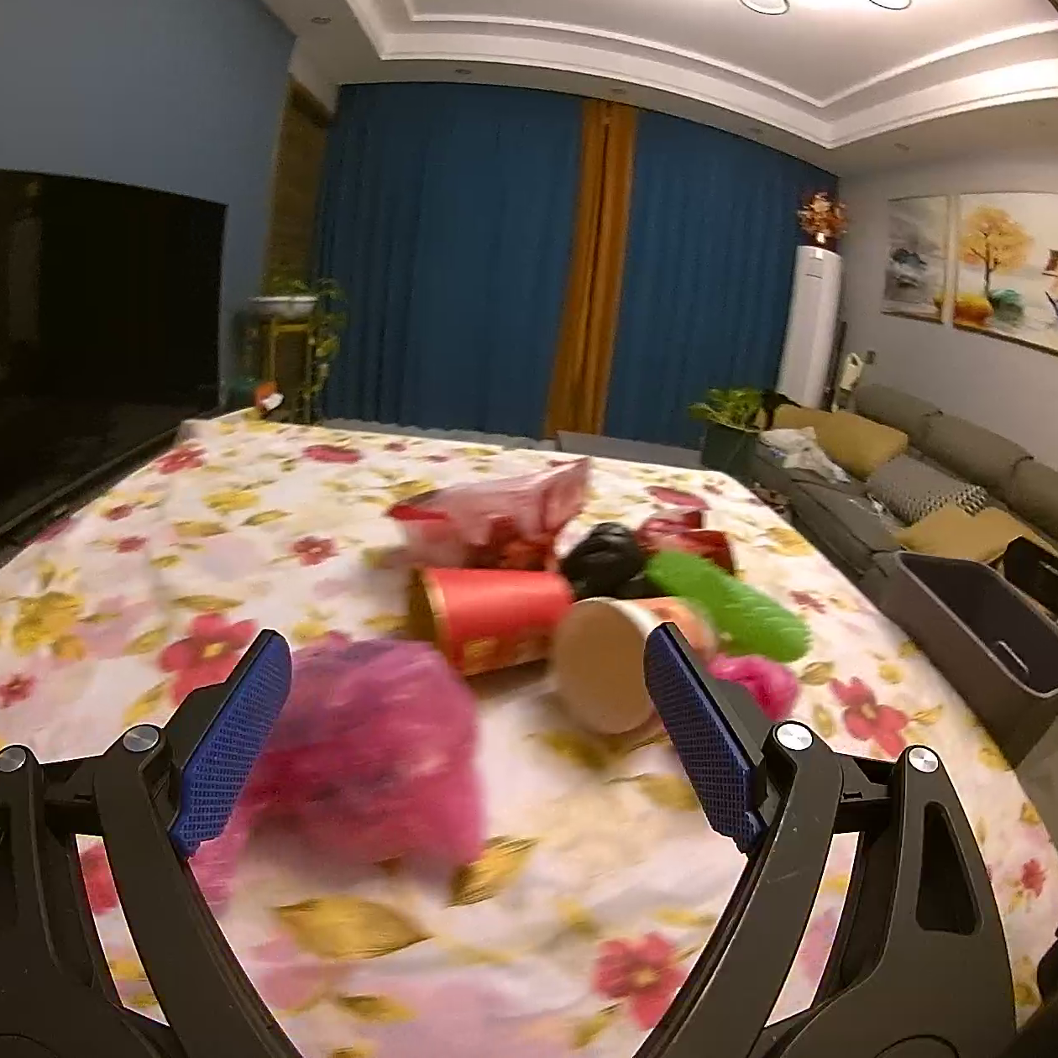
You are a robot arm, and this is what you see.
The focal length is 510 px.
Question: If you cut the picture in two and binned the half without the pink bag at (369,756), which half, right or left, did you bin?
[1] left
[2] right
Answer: 2

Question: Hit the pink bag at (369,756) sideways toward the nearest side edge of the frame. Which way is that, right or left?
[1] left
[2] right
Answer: 1

